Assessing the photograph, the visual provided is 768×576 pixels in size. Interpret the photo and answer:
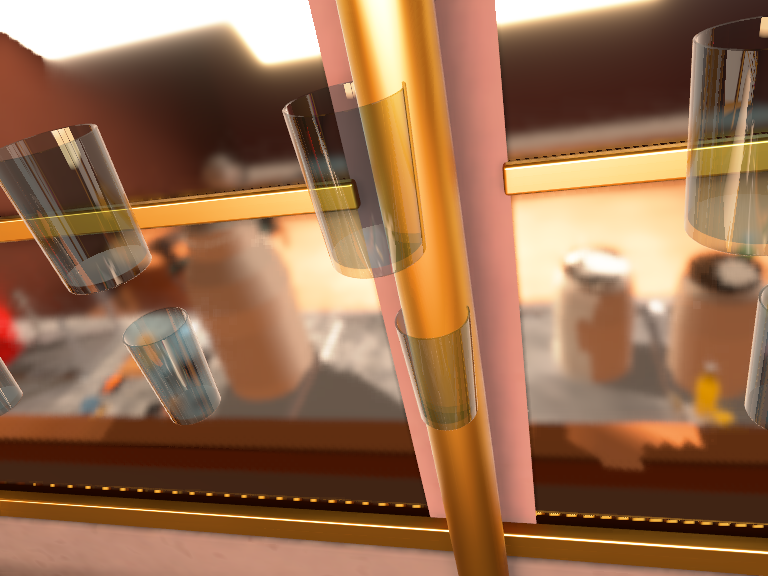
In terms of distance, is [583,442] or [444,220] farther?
[583,442]

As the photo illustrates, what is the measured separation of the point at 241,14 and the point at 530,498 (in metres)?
0.666

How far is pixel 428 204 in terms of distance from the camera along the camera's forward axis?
0.453 meters

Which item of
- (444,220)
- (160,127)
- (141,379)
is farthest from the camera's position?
(141,379)

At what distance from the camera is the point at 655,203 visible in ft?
1.632

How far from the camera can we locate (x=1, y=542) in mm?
1096

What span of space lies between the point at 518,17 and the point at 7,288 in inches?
27.46

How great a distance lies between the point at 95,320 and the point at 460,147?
0.527 metres

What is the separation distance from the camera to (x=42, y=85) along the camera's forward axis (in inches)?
21.88

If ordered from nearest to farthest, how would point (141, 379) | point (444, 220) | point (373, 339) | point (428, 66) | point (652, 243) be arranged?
point (428, 66), point (444, 220), point (652, 243), point (373, 339), point (141, 379)

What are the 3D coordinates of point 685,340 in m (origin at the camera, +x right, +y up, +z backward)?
(0.306, -0.053, -0.569)

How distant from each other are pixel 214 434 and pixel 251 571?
30.7cm

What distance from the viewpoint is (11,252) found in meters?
0.693

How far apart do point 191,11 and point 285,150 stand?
140mm

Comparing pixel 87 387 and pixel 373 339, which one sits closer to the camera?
pixel 373 339

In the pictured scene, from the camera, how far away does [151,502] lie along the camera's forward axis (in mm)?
945

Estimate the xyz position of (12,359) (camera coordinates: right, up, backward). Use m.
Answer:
(-0.539, -0.104, -0.813)

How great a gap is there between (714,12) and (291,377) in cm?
56.8

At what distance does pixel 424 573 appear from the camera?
33.52 inches

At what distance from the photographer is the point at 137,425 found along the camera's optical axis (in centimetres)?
84.1

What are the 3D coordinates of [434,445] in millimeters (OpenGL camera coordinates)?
(56, -175, -622)

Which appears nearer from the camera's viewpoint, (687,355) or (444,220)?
(444,220)

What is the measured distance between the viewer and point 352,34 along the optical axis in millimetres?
396
